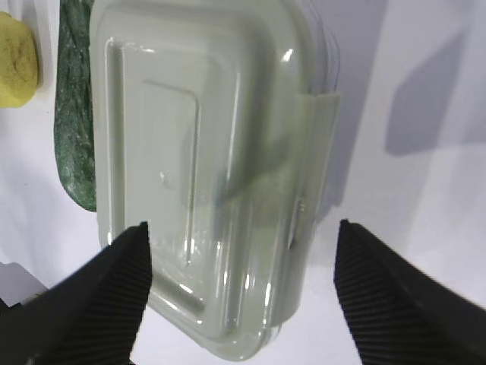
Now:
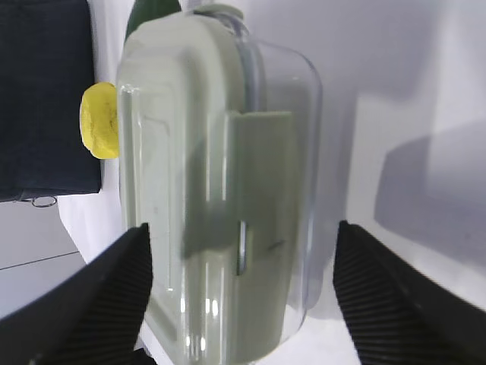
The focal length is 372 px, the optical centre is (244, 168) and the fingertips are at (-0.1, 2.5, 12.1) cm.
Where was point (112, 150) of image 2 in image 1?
[18, 98]
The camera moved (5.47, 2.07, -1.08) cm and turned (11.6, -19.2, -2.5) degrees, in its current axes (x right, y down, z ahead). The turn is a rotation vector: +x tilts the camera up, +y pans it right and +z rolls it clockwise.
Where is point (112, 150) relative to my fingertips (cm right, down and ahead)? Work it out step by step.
Match in image 1: (18, 98)
Lens distortion: small
Corrected for the turn = (18, 98) rotated by (-11.6, 19.2, 2.5) degrees = (168, 173)
Parallax in x = 168 − 112 = 56 px
Pixels from centre = 168 − 244 = -76 px
Depth = (focal length × move right − pixels from centre × move ahead) ÷ parallax = (372 × 5.47 − (-76) × (-1.08)) ÷ 56 = (2034.84 − 82.08) ÷ 56 = 1952.76 ÷ 56 = 34.9 cm
Right of the camera = (x − centre x) × depth ÷ focal length = (112 − 244) × 34.9 ÷ 372 = -12.4 cm
Down from the camera = (y − centre y) × depth ÷ focal length = (150 − 168) × 34.9 ÷ 372 = -1.7 cm
Offset = (right, down, depth) − fingertips = (-12.4, -1.7, 34.9) − (-0.1, 2.5, 12.1) = (-12.3, -4.2, 22.8) cm
Between the fingers? no
